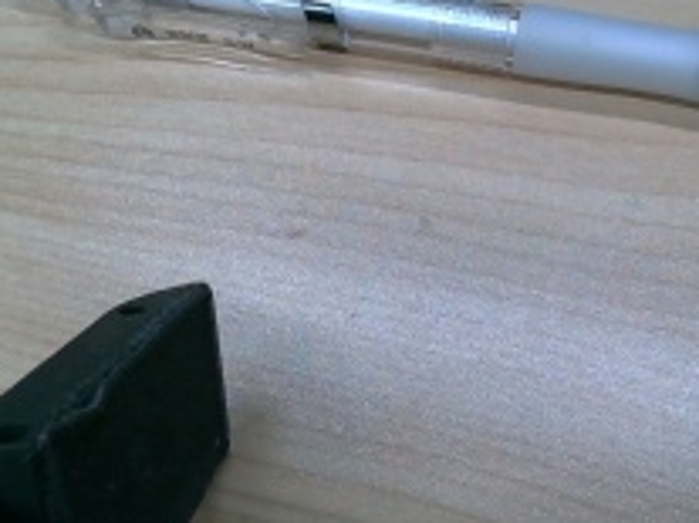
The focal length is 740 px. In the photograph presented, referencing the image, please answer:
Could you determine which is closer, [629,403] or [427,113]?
[629,403]

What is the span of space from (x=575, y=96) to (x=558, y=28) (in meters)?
0.012

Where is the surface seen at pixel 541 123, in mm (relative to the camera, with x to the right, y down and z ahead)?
(33, -23, 122)

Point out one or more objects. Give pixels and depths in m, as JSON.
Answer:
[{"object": "pen", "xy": [433, 28], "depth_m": 0.124}]

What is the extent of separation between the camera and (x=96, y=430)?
0.070m

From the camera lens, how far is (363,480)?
97mm

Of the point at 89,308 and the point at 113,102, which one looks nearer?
the point at 89,308

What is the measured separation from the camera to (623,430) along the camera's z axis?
0.310ft

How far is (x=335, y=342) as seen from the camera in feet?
0.353

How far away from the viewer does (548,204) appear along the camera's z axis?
0.114m

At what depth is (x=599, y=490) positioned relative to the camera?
9.1 centimetres

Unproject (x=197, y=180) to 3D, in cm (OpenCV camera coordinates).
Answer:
(-2.4, -1.3, 12.5)

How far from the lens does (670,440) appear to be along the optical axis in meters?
0.093

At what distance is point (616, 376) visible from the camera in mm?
98

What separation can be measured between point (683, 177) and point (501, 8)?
41mm

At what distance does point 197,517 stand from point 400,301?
0.132 ft

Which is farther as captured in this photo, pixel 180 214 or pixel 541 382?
pixel 180 214

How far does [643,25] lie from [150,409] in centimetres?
9.6
